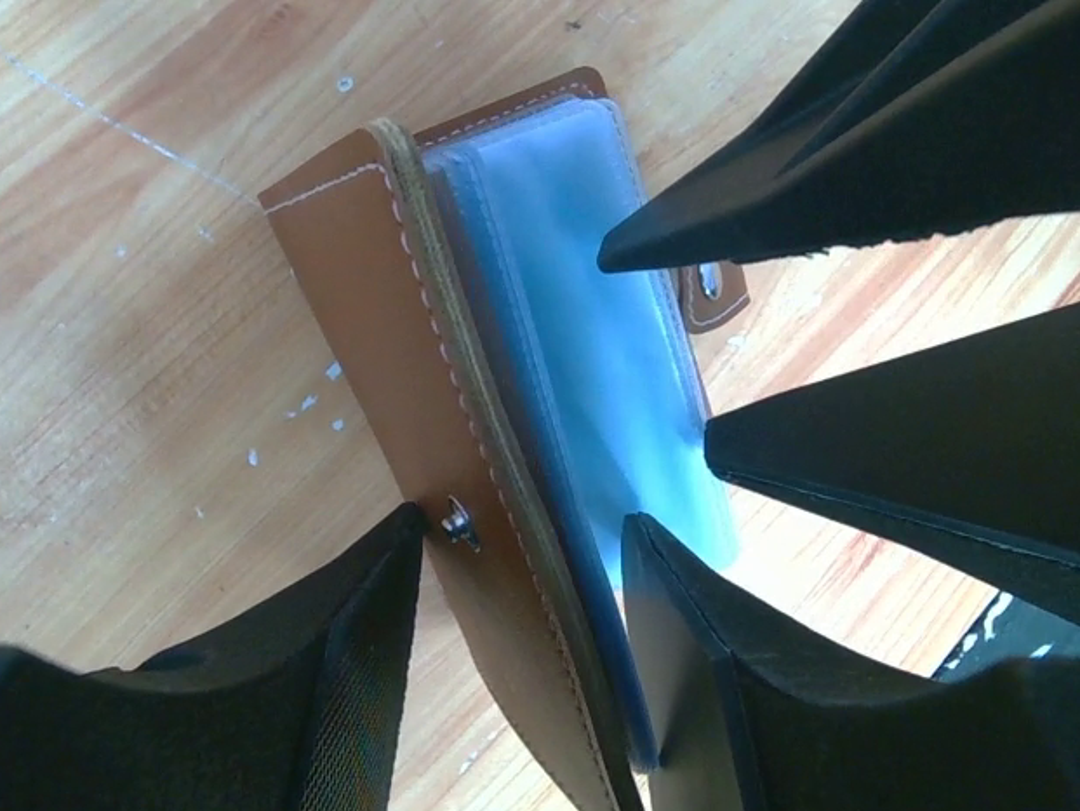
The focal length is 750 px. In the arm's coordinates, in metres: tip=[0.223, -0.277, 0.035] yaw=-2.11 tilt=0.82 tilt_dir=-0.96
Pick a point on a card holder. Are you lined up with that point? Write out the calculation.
Card holder: at (513, 355)
Going straight down, the gripper lands at: (526, 518)
Gap right in the picture ≈ -0.011 m
Gap up in the picture ≈ 0.033 m
Picture right, in the arm's axes = (cos(yaw), sin(yaw)) = (cos(-2.11), sin(-2.11)) = (-0.513, -0.858)
Picture up, in the arm's axes = (-sin(yaw), cos(yaw)) = (0.858, -0.513)
Move = gap right × picture right + gap up × picture up = -0.011 × (-0.513, -0.858) + 0.033 × (0.858, -0.513) = (0.034, -0.007) m
New position = tip + move = (0.223, -0.277) + (0.034, -0.007) = (0.257, -0.284) m
Distance to move = √(0.034² + (-0.007)²) = 0.035 m
Lined up (within 0.02 m)? 0.035 ≥ 0.02, so no
